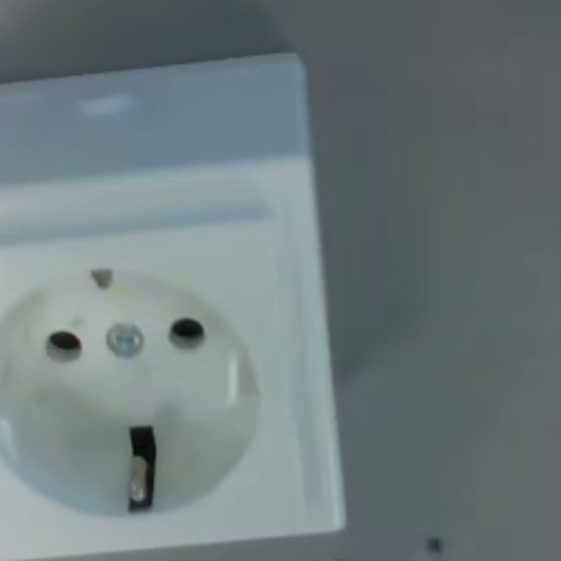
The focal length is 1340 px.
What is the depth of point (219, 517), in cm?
20.0
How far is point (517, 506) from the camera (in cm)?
26.2
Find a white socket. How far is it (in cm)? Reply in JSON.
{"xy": [99, 241], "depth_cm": 18.0}
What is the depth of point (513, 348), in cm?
24.5
